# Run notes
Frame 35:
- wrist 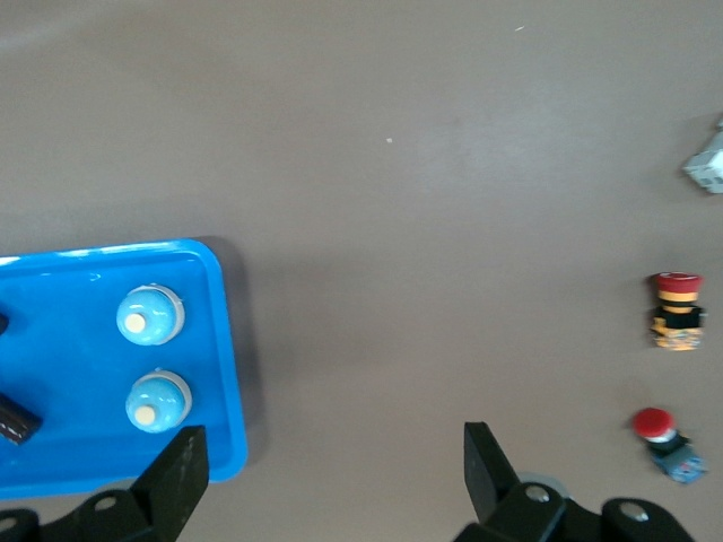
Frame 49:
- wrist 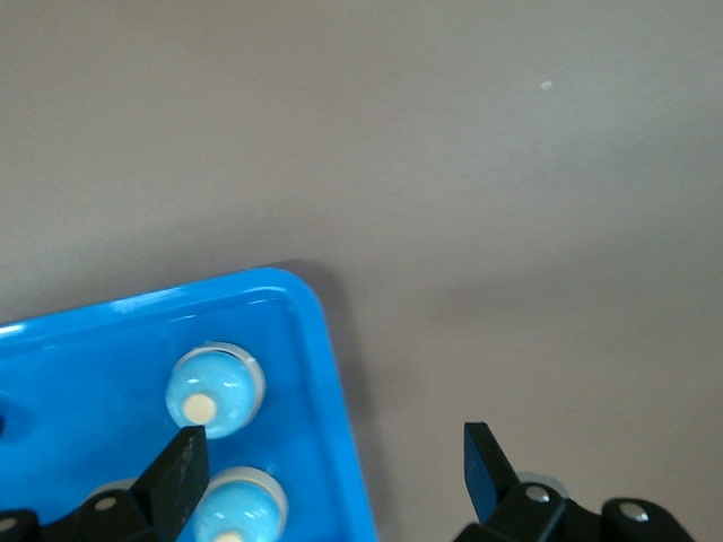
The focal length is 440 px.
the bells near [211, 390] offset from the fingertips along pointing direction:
12 centimetres
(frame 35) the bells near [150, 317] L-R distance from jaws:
left by 20 centimetres
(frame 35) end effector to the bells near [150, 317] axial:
27 centimetres
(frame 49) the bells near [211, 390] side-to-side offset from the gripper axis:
left by 9 centimetres
